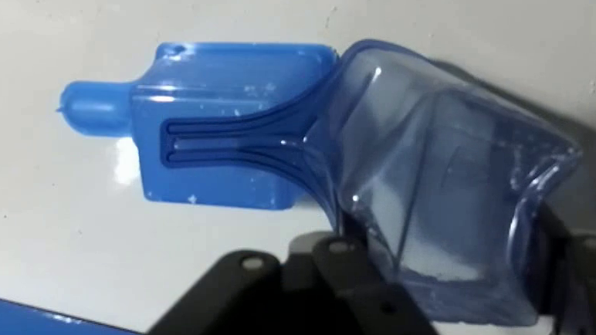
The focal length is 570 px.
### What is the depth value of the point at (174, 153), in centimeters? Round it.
21 cm.

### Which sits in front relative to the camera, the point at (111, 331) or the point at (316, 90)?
The point at (316, 90).

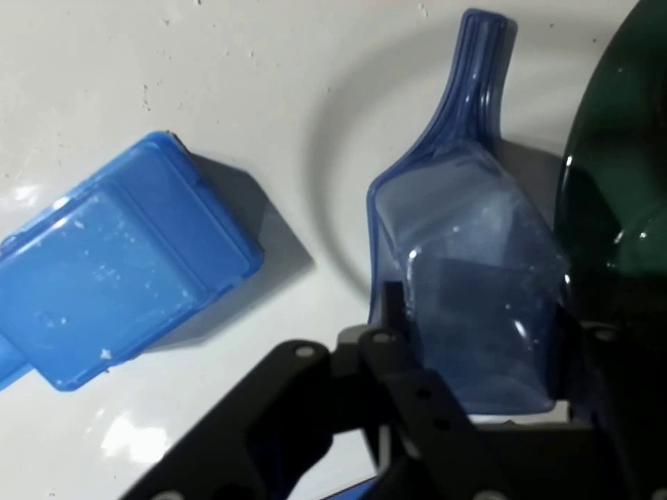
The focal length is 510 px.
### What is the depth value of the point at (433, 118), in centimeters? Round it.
19 cm.

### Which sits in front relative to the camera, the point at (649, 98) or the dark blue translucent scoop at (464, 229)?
The dark blue translucent scoop at (464, 229).

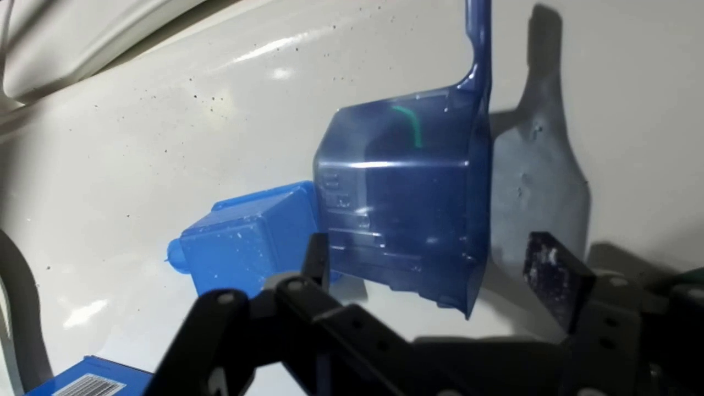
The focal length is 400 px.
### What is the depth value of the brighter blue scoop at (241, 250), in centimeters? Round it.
20 cm.

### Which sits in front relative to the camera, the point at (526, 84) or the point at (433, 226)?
The point at (433, 226).

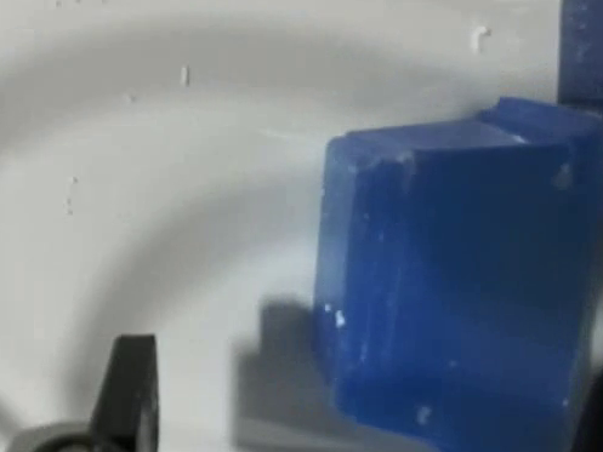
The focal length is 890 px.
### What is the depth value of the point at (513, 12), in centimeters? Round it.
23 cm.

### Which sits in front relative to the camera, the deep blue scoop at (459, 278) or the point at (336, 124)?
The deep blue scoop at (459, 278).

